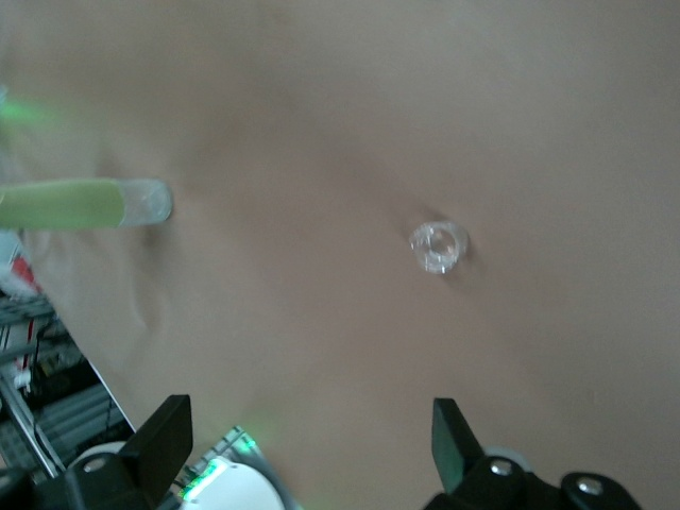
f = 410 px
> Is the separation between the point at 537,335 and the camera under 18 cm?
no
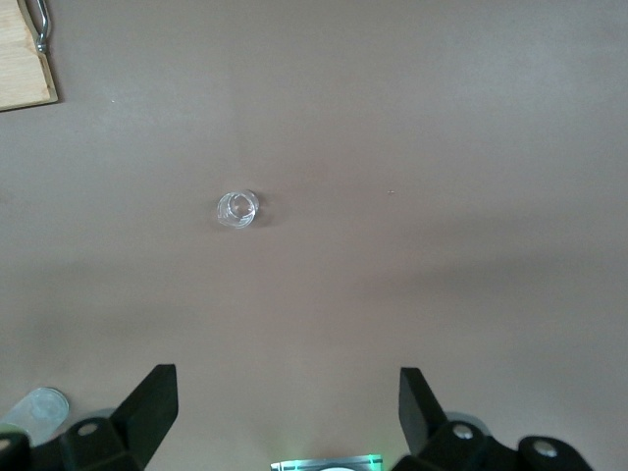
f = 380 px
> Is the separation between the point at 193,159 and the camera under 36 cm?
no
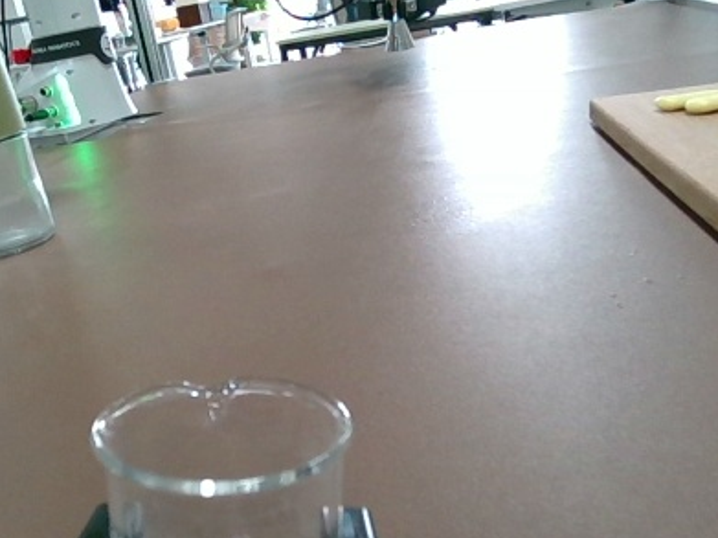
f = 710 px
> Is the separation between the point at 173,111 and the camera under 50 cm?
no
